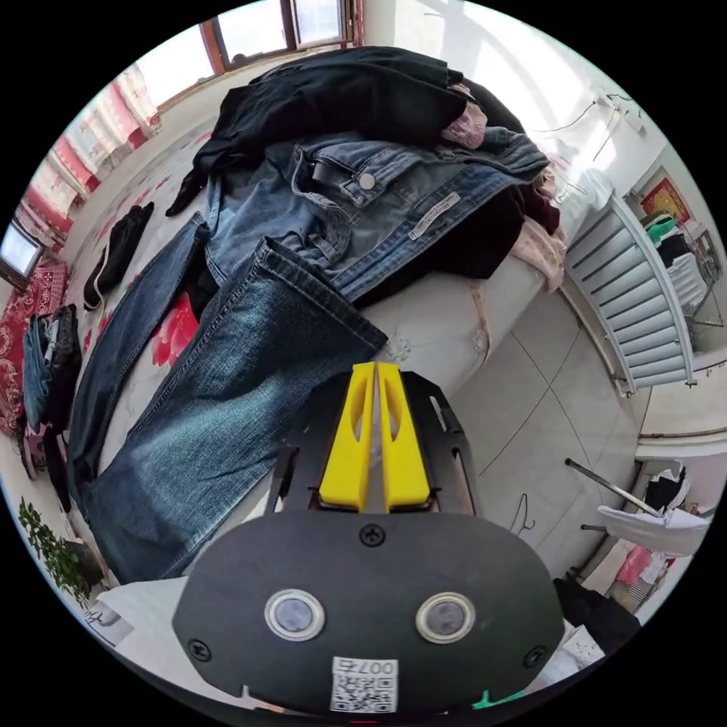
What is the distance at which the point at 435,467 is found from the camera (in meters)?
0.07

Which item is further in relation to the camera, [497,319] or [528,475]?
[528,475]

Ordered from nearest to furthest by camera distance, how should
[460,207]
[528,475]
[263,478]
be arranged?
[460,207]
[263,478]
[528,475]

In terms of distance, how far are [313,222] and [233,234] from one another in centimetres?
14.2

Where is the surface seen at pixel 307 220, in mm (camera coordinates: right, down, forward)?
(-91, -234, 277)

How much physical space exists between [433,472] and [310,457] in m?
0.04

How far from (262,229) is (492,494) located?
172.5 cm

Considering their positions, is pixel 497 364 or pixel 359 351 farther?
pixel 497 364

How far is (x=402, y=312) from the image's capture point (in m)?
0.29

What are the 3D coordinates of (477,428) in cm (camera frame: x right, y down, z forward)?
(70.1, 35.7, 119.3)

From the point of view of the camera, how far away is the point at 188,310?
0.31 metres

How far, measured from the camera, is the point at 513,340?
1.26 metres

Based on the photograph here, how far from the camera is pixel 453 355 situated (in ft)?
0.95

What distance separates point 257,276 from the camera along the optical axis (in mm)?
237

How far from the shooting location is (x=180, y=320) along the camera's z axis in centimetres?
30.6

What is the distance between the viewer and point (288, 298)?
0.24m

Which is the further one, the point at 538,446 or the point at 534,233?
the point at 538,446

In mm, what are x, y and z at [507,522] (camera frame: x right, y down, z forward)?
(1063, 1129, 1127)

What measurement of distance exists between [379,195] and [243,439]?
1.204 feet

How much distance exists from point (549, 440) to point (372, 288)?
175.2cm

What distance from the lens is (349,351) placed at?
26.8cm

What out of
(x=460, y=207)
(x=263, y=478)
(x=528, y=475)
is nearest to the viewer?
(x=460, y=207)

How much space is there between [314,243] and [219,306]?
16.6 cm
